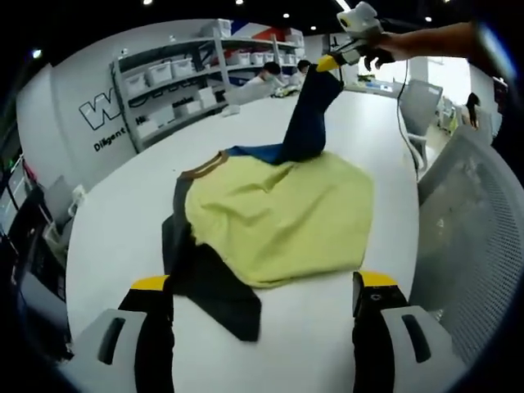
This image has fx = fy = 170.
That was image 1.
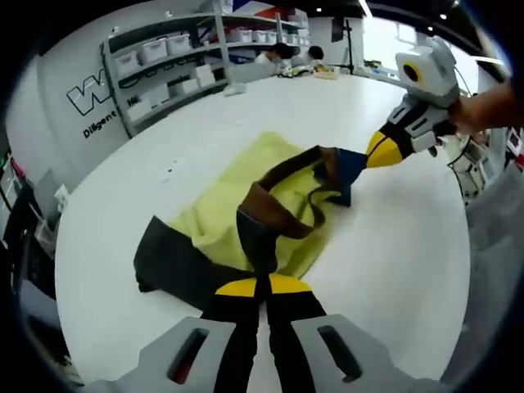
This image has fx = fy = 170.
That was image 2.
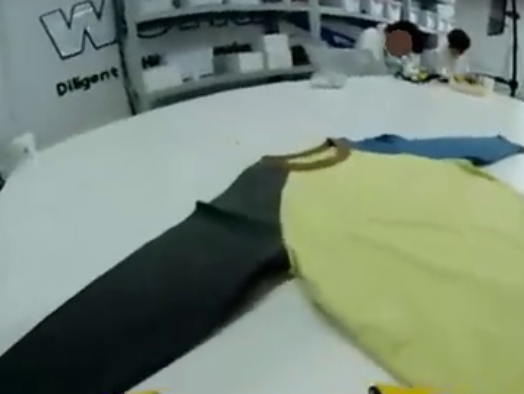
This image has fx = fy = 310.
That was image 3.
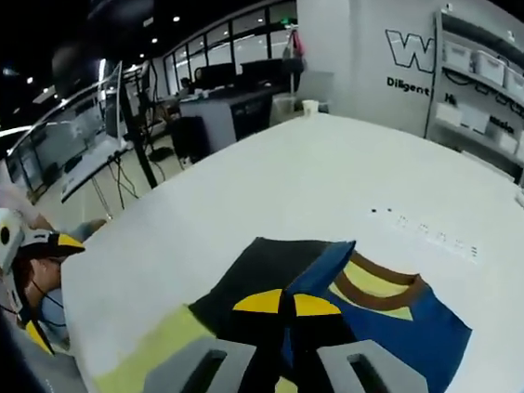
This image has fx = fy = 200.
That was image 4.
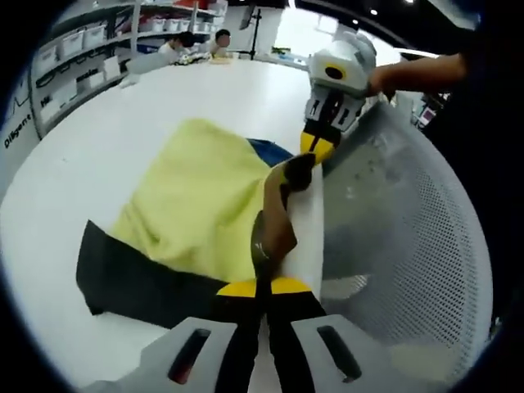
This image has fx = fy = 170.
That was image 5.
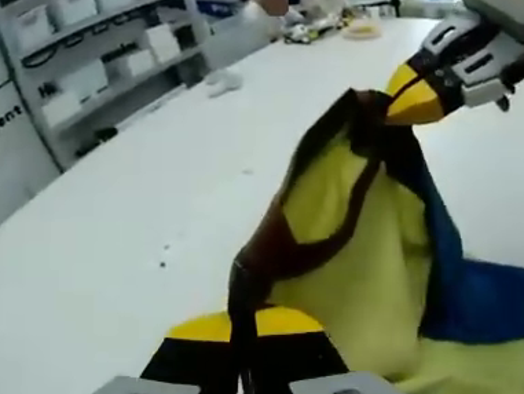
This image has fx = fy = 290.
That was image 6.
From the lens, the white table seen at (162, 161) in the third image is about 49 cm away.
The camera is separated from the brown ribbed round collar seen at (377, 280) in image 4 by 21 cm.
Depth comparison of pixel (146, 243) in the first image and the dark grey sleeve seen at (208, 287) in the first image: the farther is pixel (146, 243) in the first image.
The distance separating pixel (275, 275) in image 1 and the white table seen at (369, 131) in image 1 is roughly 55 cm.
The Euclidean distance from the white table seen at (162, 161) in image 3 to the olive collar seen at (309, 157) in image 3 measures 23 cm.
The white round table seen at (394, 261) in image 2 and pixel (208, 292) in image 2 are 20 cm apart.
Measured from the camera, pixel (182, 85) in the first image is 217 cm away.
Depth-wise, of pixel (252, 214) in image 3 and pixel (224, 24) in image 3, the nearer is pixel (252, 214) in image 3.
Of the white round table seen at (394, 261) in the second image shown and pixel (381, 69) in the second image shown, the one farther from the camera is pixel (381, 69) in the second image shown.
